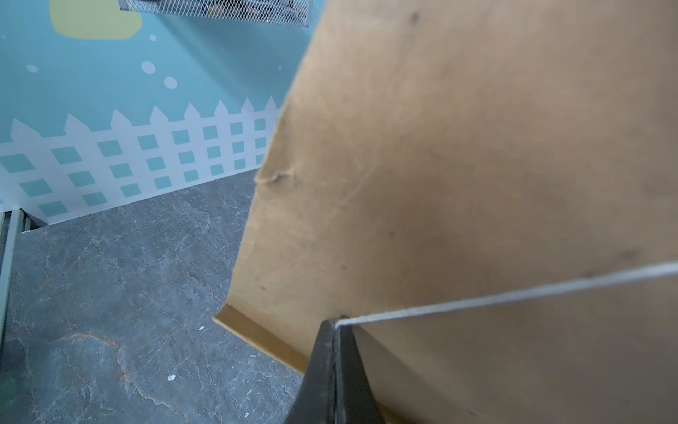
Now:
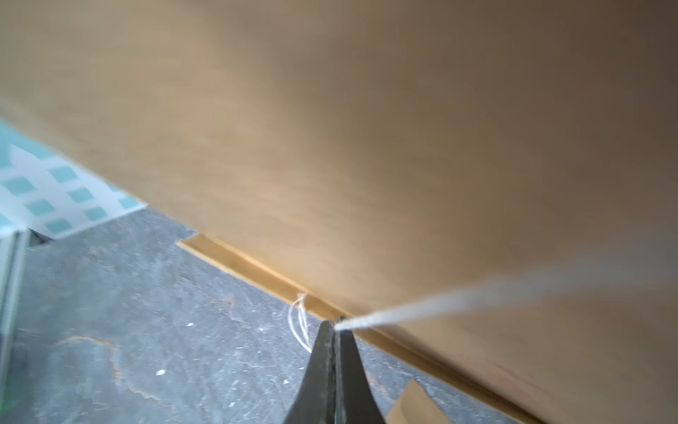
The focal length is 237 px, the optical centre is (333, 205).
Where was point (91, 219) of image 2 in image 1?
[89, 205]
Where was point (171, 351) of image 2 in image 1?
[182, 355]
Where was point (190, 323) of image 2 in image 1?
[201, 327]
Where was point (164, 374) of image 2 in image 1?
[175, 380]
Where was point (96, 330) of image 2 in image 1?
[101, 328]
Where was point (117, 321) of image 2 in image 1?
[123, 319]
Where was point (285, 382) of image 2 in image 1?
hidden
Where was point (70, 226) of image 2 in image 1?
[66, 210]
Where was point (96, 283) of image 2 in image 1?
[99, 277]
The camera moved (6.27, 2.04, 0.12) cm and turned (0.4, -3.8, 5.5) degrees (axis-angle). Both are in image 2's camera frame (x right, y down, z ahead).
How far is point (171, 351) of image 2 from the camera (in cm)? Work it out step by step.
In image 1: (182, 355)
Lens distortion: small, but non-square pixels can throw off triangulation
Depth ≈ 33.3 cm
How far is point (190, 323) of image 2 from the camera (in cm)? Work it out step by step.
In image 1: (201, 327)
Lens distortion: small, but non-square pixels can throw off triangulation
Depth ≈ 35.9 cm
